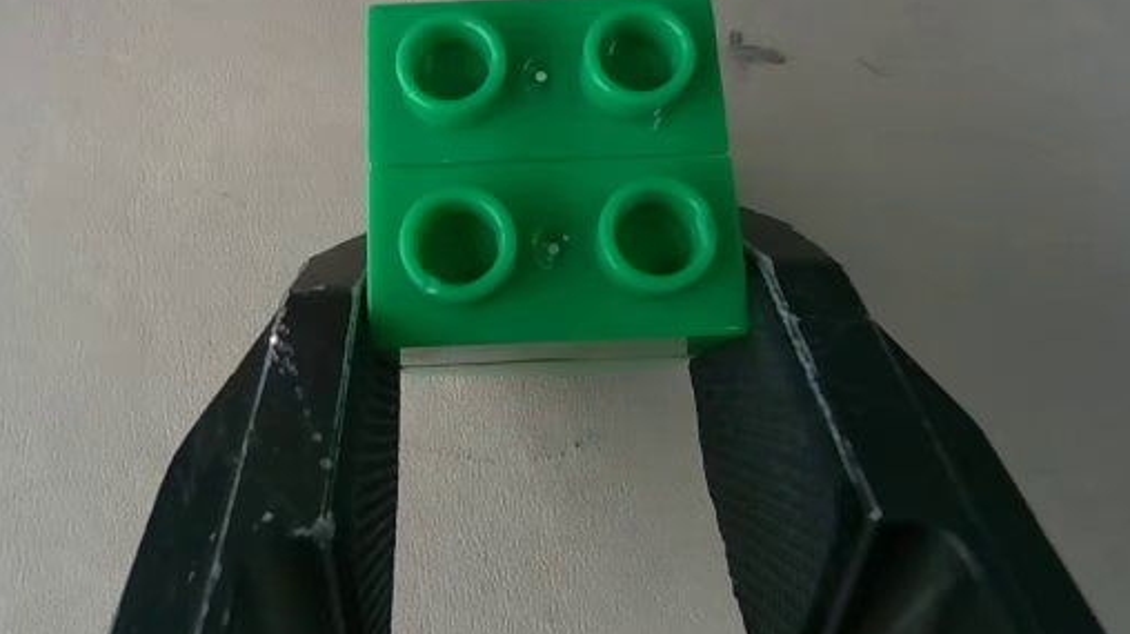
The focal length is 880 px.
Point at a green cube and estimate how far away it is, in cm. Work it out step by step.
Location: (554, 203)
Opposite edges: (369, 179), (729, 165)
Apparent size = √((729 − 369)² + (179 − 165)²) = 360 px
True size ≈ 3.3 cm
Depth = focal length × true size / apparent size = 880 × 3.3 / 360 = 8.1 cm
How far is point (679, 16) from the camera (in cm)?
8.3
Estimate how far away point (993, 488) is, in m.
0.061
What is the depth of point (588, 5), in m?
0.084
